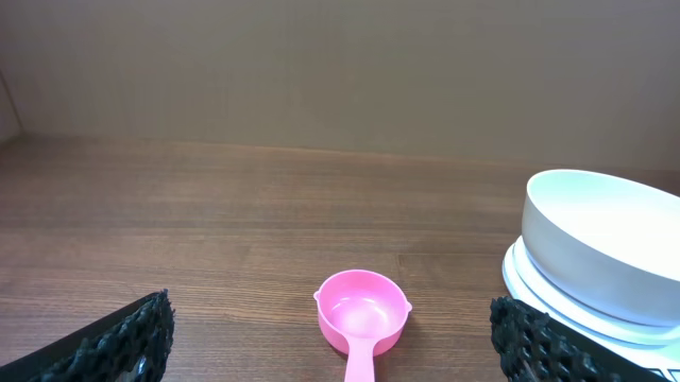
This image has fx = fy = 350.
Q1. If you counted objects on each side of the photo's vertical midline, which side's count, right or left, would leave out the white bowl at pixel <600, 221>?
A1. Left.

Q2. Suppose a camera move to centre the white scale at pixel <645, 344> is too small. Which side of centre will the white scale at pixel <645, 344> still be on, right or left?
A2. Right.

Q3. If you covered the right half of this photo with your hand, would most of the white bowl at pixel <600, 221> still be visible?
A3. No.

